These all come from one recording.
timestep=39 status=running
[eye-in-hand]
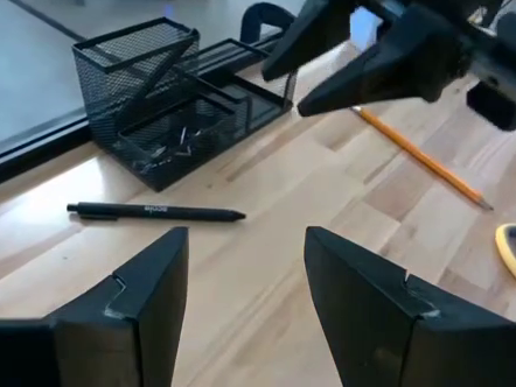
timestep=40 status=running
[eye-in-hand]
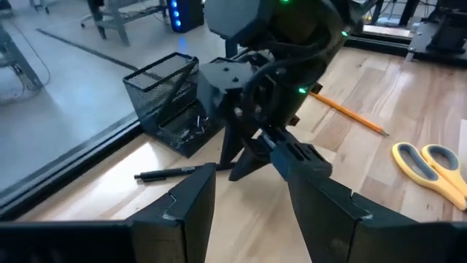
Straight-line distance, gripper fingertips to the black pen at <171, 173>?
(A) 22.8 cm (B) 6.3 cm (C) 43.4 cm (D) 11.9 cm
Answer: A
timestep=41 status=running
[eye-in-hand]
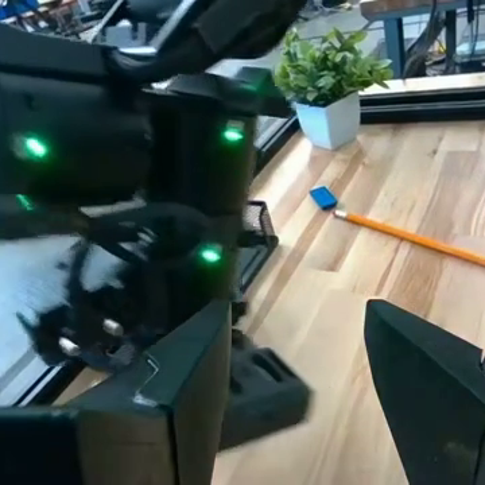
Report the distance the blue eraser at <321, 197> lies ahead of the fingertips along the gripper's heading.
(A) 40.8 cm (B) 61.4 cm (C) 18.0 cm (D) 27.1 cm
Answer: A
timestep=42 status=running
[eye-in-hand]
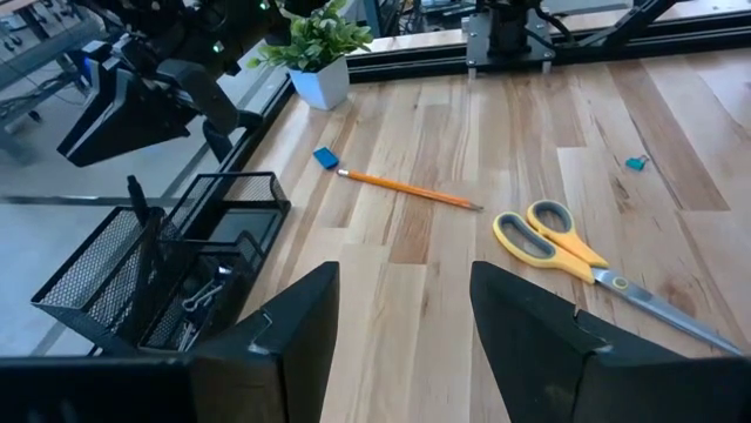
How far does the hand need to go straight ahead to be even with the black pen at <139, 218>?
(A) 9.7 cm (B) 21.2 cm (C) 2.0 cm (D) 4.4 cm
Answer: B
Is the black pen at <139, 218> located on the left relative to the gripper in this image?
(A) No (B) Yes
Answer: B
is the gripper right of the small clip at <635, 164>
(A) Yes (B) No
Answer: B
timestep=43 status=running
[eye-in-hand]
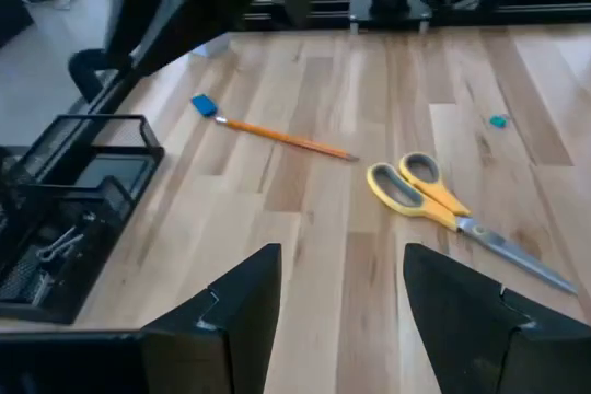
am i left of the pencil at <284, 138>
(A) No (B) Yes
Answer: A
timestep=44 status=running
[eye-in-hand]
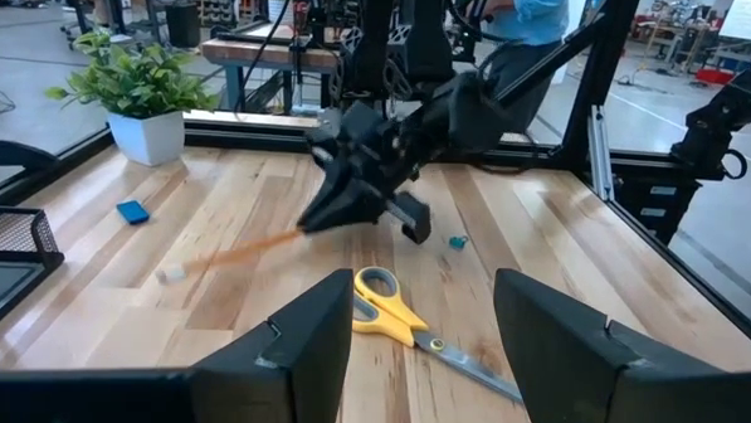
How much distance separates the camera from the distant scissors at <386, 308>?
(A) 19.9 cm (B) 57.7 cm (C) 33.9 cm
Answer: C
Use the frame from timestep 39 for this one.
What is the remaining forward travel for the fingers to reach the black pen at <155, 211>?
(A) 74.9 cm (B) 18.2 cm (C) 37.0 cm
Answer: B
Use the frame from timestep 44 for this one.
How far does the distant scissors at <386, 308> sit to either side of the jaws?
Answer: 1.8 cm left.
